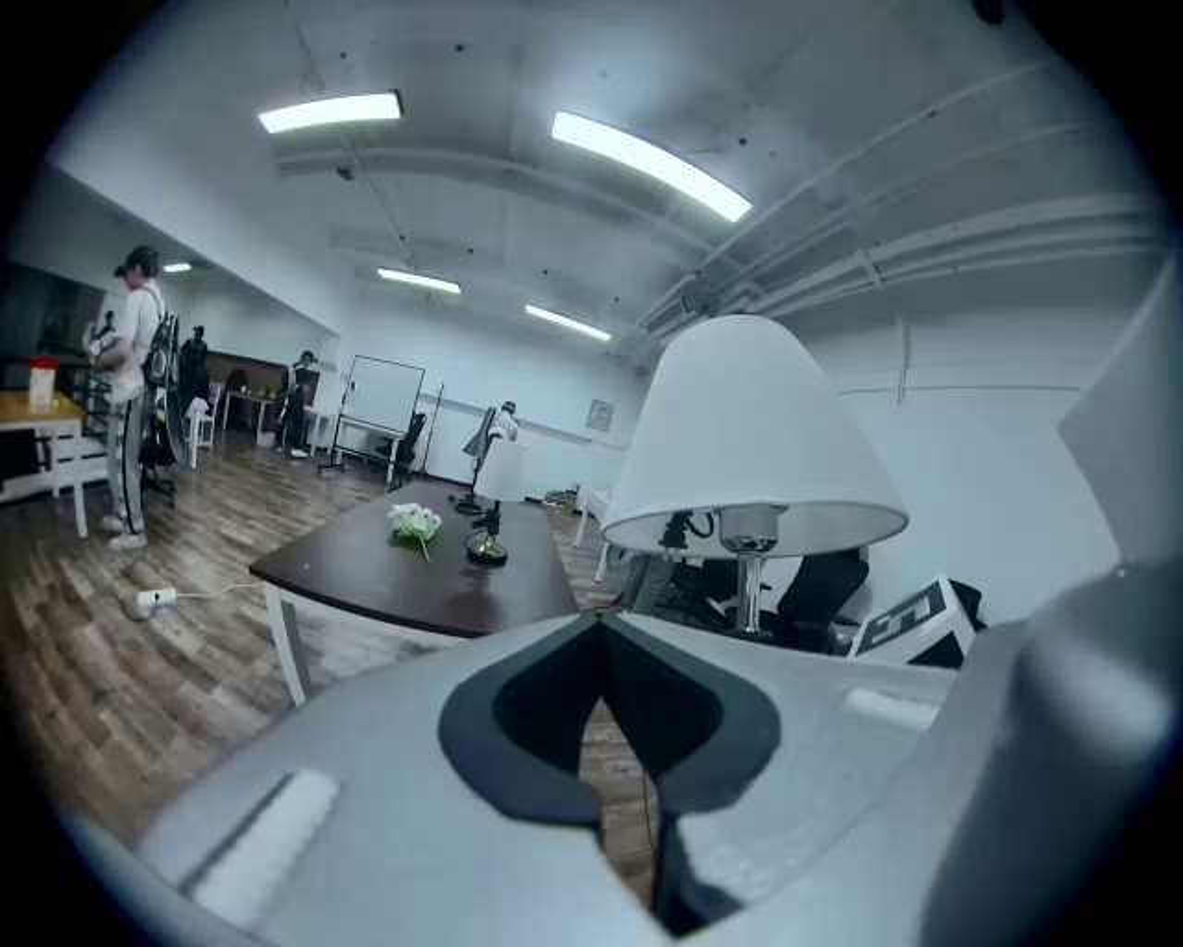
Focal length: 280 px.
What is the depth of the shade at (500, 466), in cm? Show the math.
Physical size ≈ 17.5 cm
Opposite edges: (500, 439), (500, 500)
Size in pixels = 500 - 439 = 61 px
Depth = focal length · physical size / size in pixels = 280 · 17.5 / 61 = 80.3 cm
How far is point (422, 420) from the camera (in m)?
3.899
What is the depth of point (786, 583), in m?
1.908
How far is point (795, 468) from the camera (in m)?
0.114
